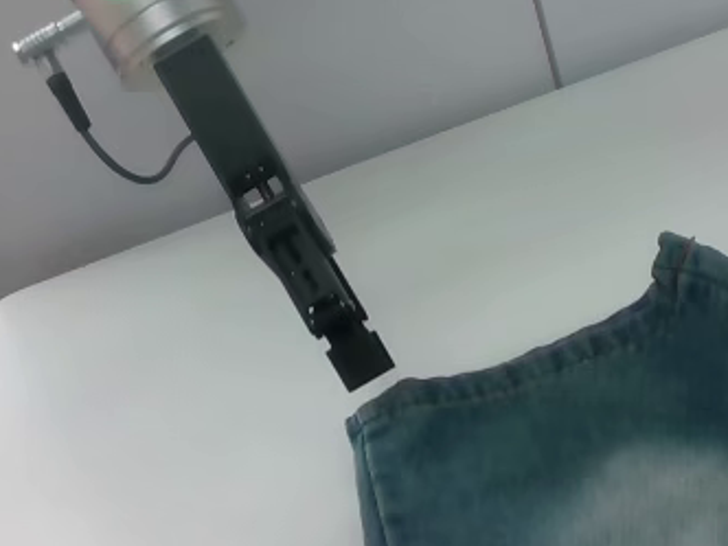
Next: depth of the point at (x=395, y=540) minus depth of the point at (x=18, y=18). -30.0 cm.
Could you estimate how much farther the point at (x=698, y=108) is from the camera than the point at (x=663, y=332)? 21.3 cm.
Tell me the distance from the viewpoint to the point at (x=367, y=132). 84.3 cm.
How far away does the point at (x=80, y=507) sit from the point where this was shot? 57.3 cm.
